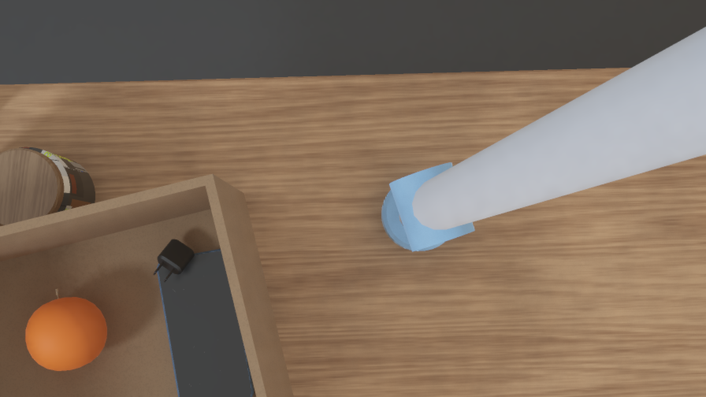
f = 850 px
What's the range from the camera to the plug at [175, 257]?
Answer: 85.8 cm
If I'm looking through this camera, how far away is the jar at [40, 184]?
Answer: 78.7 cm
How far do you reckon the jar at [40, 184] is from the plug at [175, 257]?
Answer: 15.0 cm
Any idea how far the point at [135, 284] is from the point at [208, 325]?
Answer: 8.9 cm
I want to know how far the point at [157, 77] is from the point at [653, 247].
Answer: 95.8 cm
